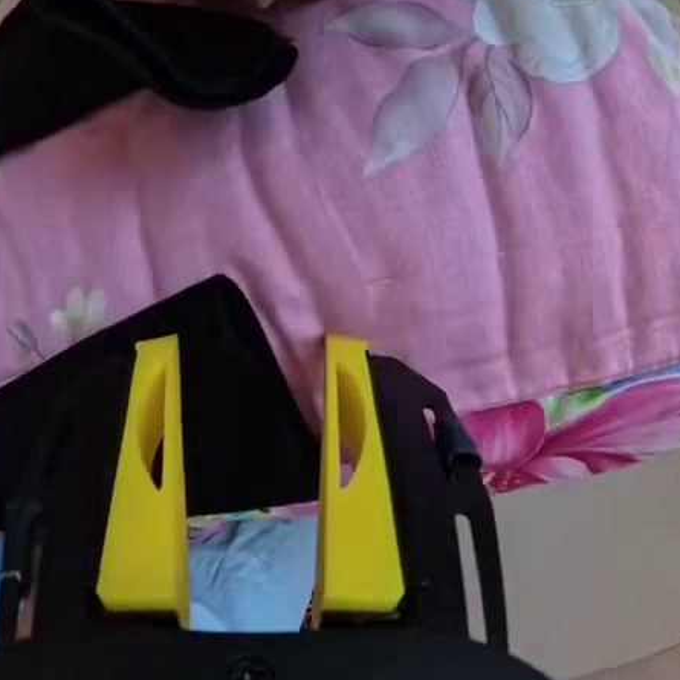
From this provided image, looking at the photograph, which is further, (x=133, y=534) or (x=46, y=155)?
(x=46, y=155)

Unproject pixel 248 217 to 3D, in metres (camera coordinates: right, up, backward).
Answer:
(-0.035, 0.048, -0.162)

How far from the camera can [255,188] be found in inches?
6.34

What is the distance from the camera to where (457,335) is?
0.524 ft

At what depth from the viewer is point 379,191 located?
15.4 centimetres

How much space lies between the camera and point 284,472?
0.17 meters

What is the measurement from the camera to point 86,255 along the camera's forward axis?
7.12 inches

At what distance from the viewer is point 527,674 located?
0.154ft

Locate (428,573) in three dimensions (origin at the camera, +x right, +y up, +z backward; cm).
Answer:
(1.6, -3.8, -6.5)

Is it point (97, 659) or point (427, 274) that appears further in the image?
point (427, 274)

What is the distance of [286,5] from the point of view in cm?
15.6

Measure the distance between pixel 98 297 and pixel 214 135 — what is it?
93 mm

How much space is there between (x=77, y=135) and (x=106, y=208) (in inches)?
2.02

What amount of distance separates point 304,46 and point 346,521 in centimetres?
17.5

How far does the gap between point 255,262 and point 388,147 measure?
67 millimetres

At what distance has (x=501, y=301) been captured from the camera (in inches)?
6.14

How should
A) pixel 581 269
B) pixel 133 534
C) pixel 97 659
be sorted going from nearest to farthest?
pixel 97 659, pixel 133 534, pixel 581 269

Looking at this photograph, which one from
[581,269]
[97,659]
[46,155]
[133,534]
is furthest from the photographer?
[46,155]

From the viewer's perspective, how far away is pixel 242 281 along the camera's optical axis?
16.5 centimetres

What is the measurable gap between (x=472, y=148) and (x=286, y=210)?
7.4cm

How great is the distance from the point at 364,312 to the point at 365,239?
2.7cm

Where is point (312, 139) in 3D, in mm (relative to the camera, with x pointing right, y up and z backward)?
(-8, 77, -156)

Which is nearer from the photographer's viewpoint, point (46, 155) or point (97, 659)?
point (97, 659)
